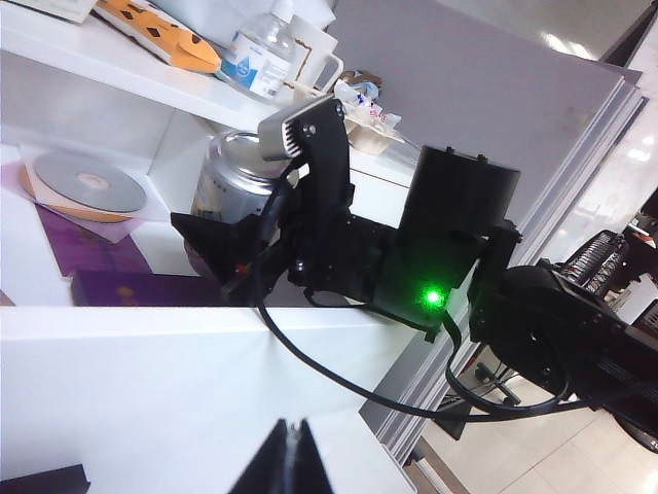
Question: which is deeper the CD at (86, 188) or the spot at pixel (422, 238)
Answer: the CD at (86, 188)

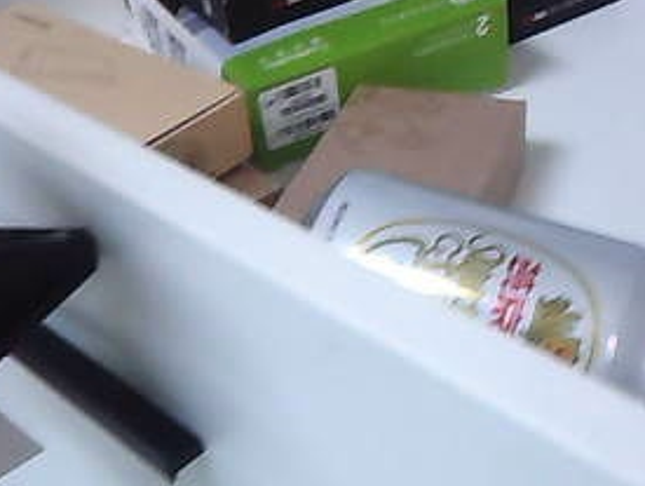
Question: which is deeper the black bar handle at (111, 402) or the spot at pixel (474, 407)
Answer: the black bar handle at (111, 402)

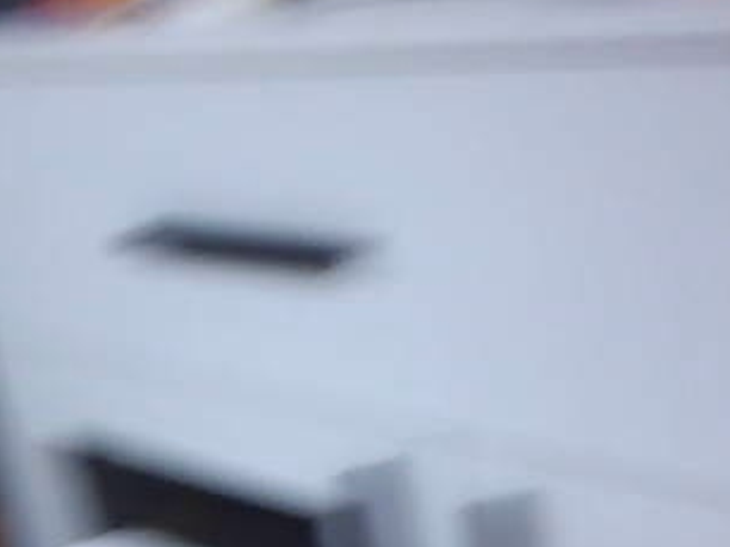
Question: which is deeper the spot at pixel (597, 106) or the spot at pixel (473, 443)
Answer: the spot at pixel (473, 443)

